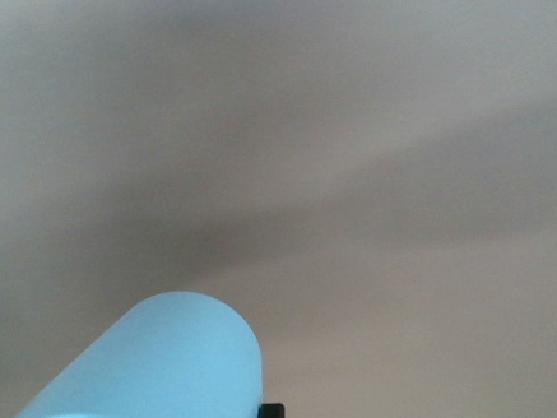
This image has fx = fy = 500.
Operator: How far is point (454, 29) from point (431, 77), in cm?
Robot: 2.3
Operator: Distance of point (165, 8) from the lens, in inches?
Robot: 9.6
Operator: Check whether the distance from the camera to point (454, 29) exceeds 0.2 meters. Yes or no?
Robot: Yes.
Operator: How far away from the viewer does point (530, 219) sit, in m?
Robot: 0.283
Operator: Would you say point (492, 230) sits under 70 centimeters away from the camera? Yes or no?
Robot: Yes.
